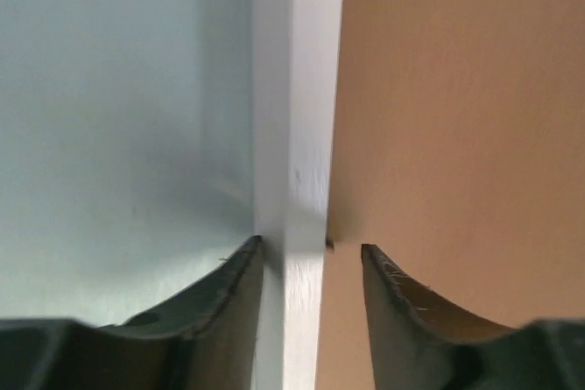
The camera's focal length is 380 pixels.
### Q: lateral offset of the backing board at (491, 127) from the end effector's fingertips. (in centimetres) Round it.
8 centimetres right

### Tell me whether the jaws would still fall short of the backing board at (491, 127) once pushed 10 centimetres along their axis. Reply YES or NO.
NO

